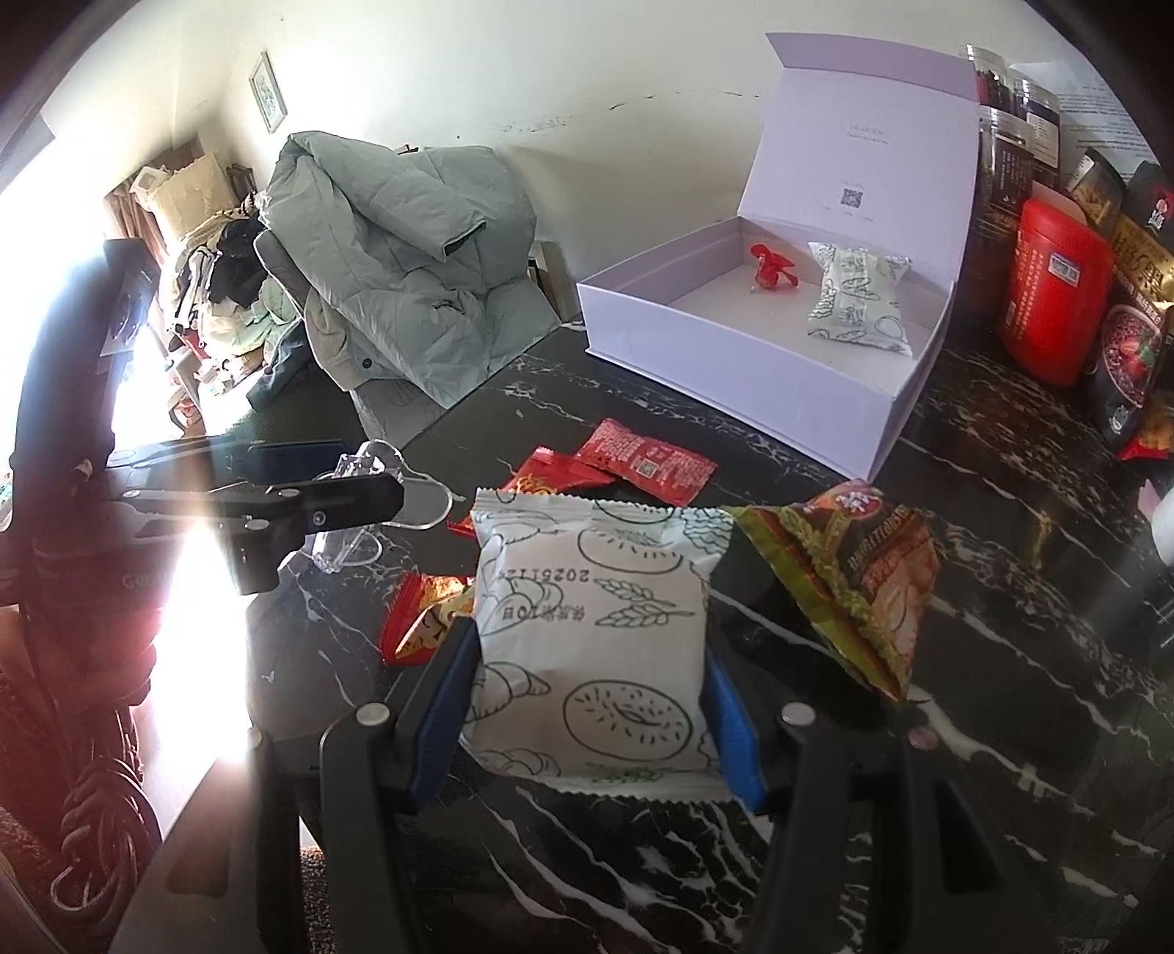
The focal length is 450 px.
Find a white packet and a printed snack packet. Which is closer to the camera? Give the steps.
White packet: pixel (593, 594), depth ≈ 10.7 cm
Printed snack packet: pixel (853, 558), depth ≈ 14.1 cm
Compare the depths: 10.7 < 14.1
Closer to the camera: white packet
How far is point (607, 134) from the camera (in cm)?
56.5
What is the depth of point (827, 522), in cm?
14.6
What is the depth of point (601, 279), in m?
0.300
